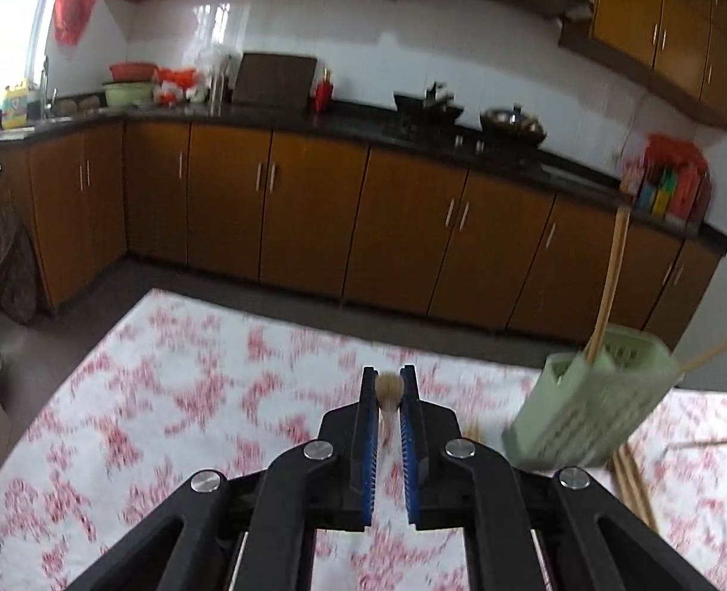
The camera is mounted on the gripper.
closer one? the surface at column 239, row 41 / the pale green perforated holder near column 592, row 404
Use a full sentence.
Of the surface at column 239, row 41 and the pale green perforated holder near column 592, row 404, the shallower in depth is the pale green perforated holder near column 592, row 404.
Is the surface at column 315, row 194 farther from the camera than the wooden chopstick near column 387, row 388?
yep
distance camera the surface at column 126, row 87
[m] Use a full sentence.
Looking through the camera, the surface at column 126, row 87 is about 1.381 m away.
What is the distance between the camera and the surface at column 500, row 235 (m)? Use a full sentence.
The surface at column 500, row 235 lies at roughly 1.356 m from the camera.
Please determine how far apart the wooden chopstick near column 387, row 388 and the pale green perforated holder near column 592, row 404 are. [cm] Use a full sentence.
The segment joining the wooden chopstick near column 387, row 388 and the pale green perforated holder near column 592, row 404 has a length of 22.1 cm.
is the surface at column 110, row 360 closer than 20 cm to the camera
nope
